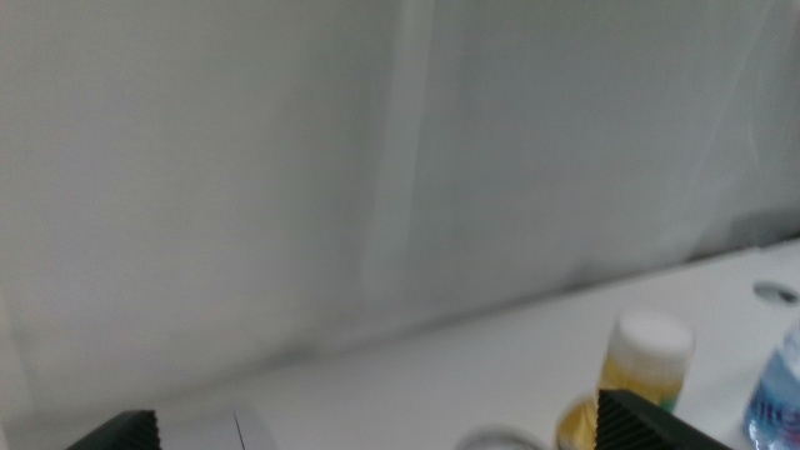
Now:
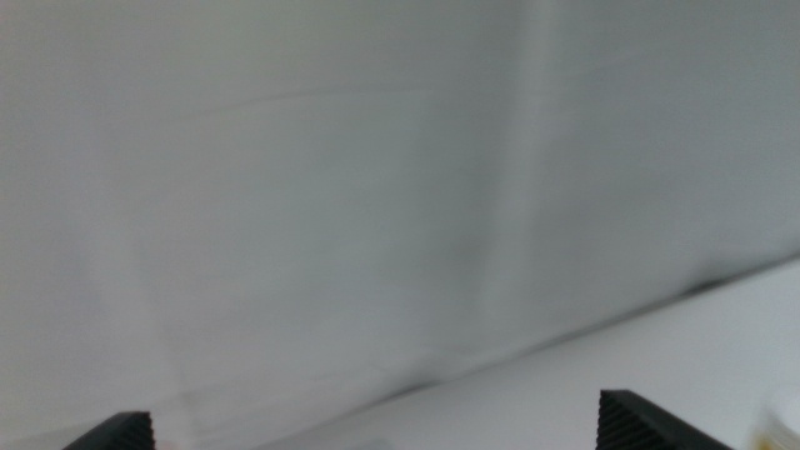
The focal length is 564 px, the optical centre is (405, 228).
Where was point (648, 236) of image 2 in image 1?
[526, 223]
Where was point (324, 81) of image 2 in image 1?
out of view
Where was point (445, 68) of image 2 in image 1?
out of view
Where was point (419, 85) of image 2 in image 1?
out of view
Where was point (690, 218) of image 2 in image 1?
[566, 209]
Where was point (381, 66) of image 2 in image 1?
out of view
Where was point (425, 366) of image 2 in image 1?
[294, 338]
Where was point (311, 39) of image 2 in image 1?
out of view
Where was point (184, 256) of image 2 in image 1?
out of view
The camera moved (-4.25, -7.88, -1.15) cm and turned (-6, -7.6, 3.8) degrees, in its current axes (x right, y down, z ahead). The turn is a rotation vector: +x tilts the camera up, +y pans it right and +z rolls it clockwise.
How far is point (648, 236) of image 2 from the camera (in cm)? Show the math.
Match in image 1: (526, 223)
Lens distortion: small
With the camera's turn undone = (526, 223) rotated by (6, 7.6, -3.8) degrees = (606, 151)
Parallax in y = 151 - 236 = -85 px
Pixels from centre = 151 - 228 = -77 px
Depth = (focal length · move down - pixels from centre · move ahead) / parallax = (564 · (-7.88) - (-77) · (-1.15)) / (-85) = (-4444.32 - 88.55) / (-85) = -4532.87 / (-85) = 53.3 cm
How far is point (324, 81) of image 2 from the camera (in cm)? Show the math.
Match in image 1: out of view, so can't triangulate
Estimated depth ≈ 33.9 cm
